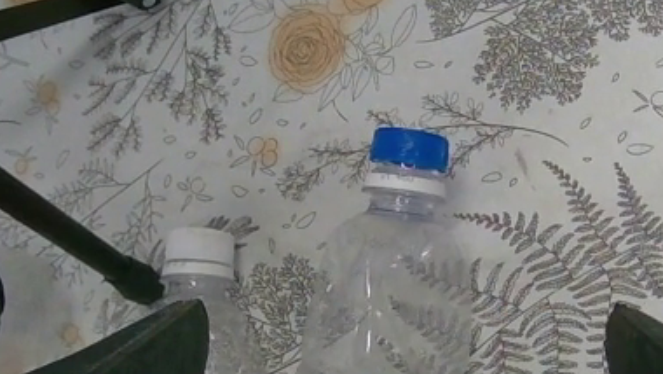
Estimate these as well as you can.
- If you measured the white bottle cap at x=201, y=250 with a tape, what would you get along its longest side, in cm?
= 2.9
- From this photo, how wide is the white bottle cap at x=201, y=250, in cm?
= 2.0
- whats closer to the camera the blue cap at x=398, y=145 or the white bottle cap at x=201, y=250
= blue cap
